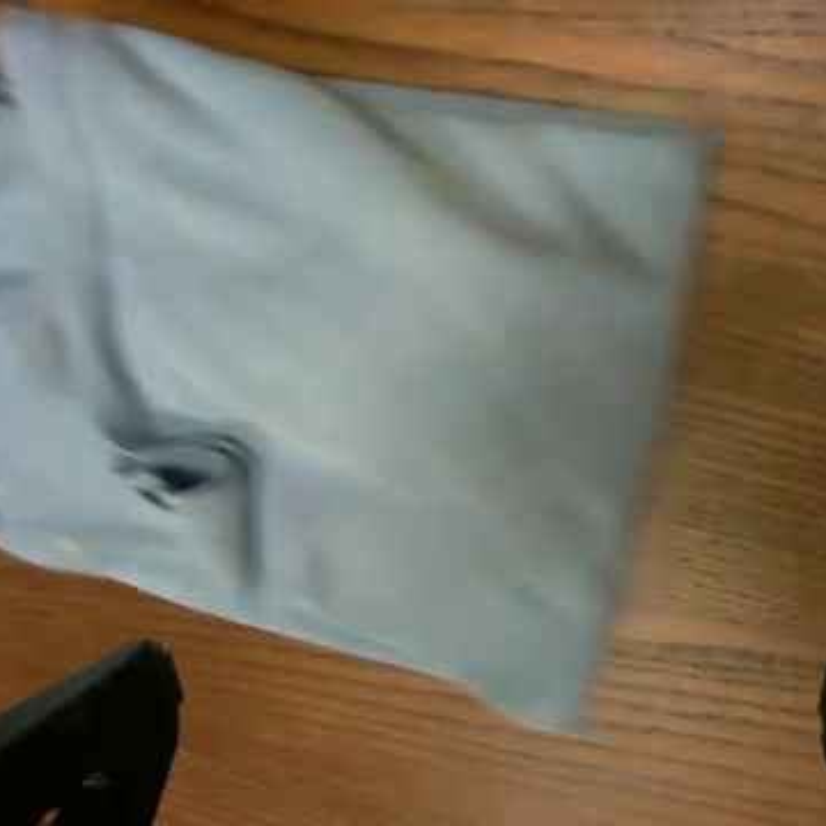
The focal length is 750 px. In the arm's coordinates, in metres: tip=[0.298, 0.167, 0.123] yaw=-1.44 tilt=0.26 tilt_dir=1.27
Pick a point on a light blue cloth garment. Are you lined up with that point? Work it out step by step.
Light blue cloth garment: at (258, 306)
Where the gripper would land: (608, 390)
Gap right in the picture ≈ -0.113 m
Gap up in the picture ≈ 0.019 m
Picture right, in the arm's axes = (cos(yaw), sin(yaw)) = (cos(-1.44), sin(-1.44)) = (0.130, -0.991)
Picture up, in the arm's axes = (-sin(yaw), cos(yaw)) = (0.991, 0.130)
Move = gap right × picture right + gap up × picture up = -0.113 × (0.130, -0.991) + 0.019 × (0.991, 0.130) = (0.004, 0.114) m
New position = tip + move = (0.298, 0.167) + (0.004, 0.114) = (0.302, 0.281) m
Length of the move = √(0.004² + 0.114²) = 0.114 m
Lined up (within 0.02 m)? 0.114 ≥ 0.02, so no
